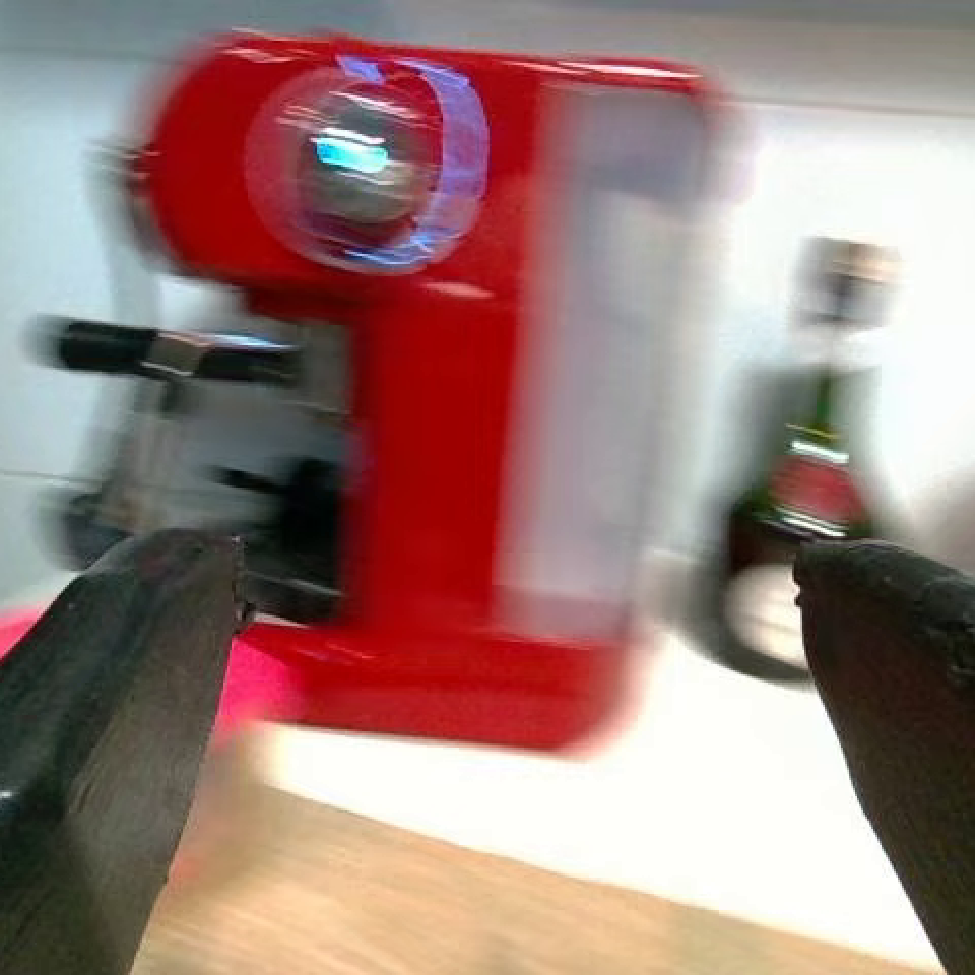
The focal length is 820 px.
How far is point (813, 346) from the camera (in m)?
0.456
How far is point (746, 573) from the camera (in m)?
0.451
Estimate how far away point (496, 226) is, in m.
0.313
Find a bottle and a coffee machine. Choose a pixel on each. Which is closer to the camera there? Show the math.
Bottle: at (805, 498), depth: about 43.8 cm
Coffee machine: at (451, 232), depth: about 31.3 cm
Compare the depths: 31.3 < 43.8
Closer to the camera: coffee machine
